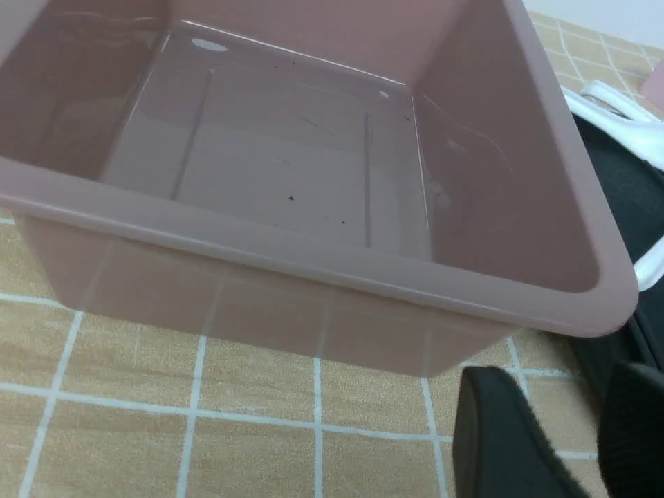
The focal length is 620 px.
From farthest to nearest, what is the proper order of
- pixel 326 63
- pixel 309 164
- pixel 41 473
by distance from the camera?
1. pixel 326 63
2. pixel 309 164
3. pixel 41 473

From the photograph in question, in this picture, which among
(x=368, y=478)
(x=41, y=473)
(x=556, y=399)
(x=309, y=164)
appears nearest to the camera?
(x=41, y=473)

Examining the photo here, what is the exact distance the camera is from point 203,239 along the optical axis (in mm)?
169

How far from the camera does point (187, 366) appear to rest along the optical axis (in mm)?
237

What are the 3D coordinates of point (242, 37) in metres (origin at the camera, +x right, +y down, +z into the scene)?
(-0.060, -0.141, 0.417)

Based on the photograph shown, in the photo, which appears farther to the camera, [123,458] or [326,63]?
[326,63]

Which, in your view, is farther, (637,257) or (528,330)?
(637,257)

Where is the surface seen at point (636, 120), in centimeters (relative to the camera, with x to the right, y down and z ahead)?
(21.7, -9.2, 45.5)

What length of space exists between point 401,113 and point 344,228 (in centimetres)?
13.1

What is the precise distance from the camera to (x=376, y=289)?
180mm

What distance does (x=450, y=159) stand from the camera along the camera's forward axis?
13.28 inches

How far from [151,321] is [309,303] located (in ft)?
0.227

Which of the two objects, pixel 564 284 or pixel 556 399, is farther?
pixel 556 399

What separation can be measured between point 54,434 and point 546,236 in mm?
187

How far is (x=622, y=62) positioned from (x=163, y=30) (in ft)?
1.388

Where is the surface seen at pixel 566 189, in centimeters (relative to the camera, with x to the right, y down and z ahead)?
(8.7, -2.2, 23.6)

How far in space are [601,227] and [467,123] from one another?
5.04 inches

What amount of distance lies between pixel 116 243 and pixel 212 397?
0.072 meters

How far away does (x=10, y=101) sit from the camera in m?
0.207

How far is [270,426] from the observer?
0.231 m

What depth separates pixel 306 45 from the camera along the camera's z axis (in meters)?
0.421

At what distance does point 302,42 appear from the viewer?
0.420m

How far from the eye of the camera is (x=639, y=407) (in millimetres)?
105
